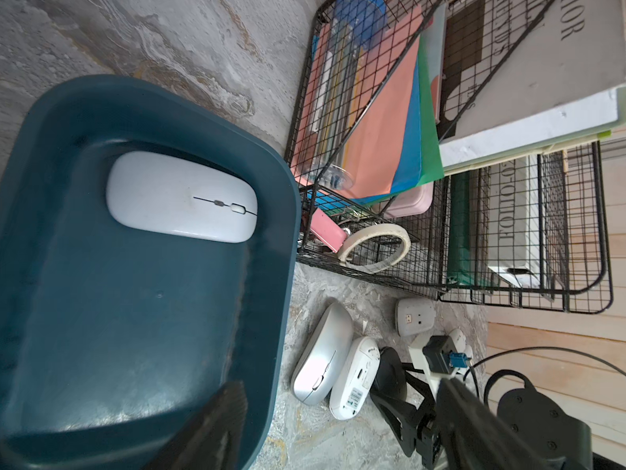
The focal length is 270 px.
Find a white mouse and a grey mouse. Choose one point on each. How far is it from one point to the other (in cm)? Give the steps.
White mouse: at (170, 195), depth ≈ 20.1 cm
Grey mouse: at (325, 355), depth ≈ 30.0 cm
Gap in the image plane ≈ 19.0 cm
Depth gap = 30.0 - 20.1 = 9.9 cm
Straight-line distance = √(gap in the image plane² + depth gap²) = √(19.0² + 9.9²) = 21.4 cm
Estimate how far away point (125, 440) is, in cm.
19.0
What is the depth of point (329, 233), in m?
0.296
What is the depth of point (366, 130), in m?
0.317
